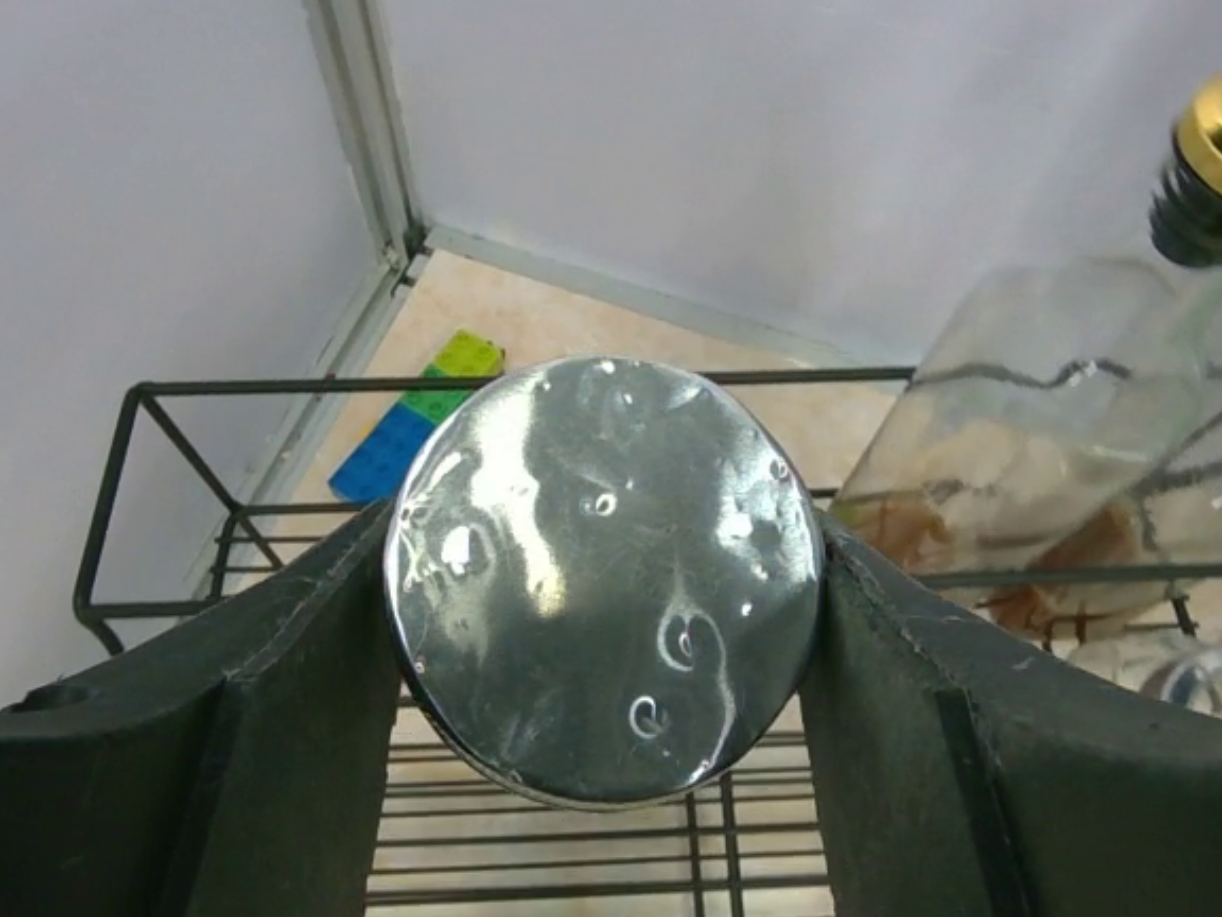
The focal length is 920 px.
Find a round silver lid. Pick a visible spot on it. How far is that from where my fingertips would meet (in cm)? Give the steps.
Where the fingertips would meet: pixel (596, 531), depth ≈ 14.9 cm
Round silver lid: pixel (603, 533), depth ≈ 11.6 cm
Ahead = object depth − fingertip depth = 11.6 − 14.9 = -3.3 cm
Right of the fingertips ≈ 0.1 cm
Down from the fingertips ≈ -0.4 cm
Straight-line distance = √(ahead² + right² + down²) = √((-3.3)² + 0.1² + (-0.4)²) = 3.3 cm
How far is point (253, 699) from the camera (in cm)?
7.9
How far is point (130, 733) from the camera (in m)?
0.06
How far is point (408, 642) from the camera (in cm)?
11.1
